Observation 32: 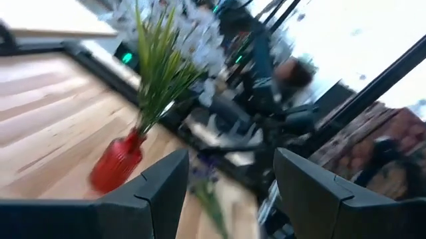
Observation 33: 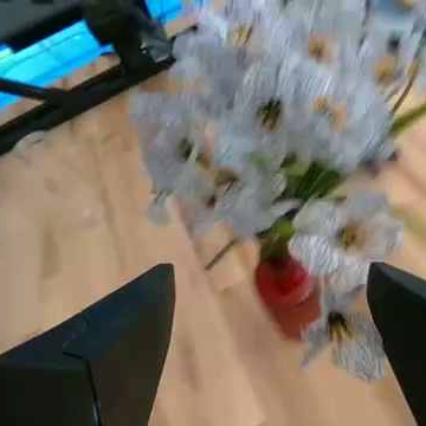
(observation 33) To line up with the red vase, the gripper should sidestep right.
